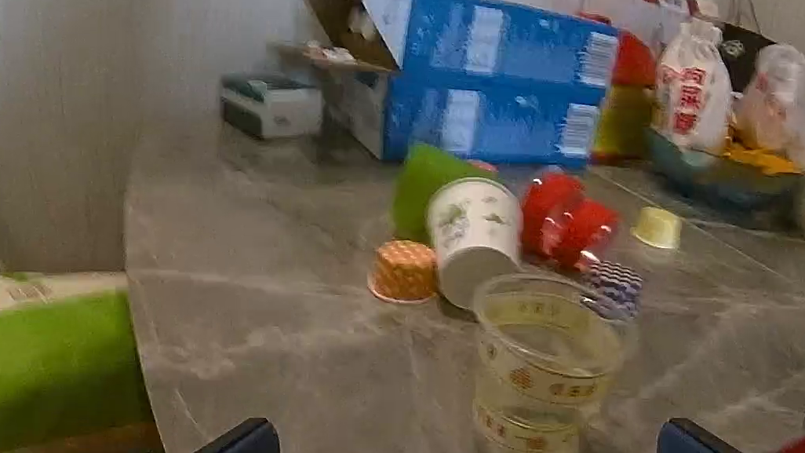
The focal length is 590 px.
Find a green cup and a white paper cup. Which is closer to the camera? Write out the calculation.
Green cup: at (429, 169), depth ≈ 45.2 cm
White paper cup: at (473, 216), depth ≈ 38.2 cm
Depths: 38.2 < 45.2
Closer to the camera: white paper cup
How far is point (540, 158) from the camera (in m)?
0.75
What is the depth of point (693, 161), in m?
0.67
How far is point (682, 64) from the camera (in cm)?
68.6
